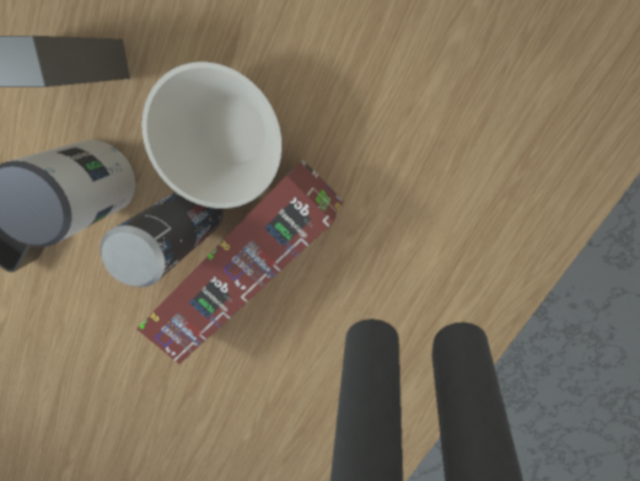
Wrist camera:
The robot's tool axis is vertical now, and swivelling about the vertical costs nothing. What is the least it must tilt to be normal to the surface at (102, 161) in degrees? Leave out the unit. 90
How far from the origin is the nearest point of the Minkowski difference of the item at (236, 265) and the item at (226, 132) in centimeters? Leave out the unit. 0.5
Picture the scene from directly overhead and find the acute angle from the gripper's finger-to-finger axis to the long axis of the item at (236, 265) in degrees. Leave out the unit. 45
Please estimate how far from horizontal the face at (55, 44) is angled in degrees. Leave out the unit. 90
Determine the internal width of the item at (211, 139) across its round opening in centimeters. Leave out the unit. 11.4
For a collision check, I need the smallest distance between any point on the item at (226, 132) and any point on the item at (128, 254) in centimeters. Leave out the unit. 0.6
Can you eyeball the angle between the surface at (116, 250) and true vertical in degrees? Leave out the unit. 90
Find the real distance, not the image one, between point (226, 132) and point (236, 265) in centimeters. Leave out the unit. 12.9
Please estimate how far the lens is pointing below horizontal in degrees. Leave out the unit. 66
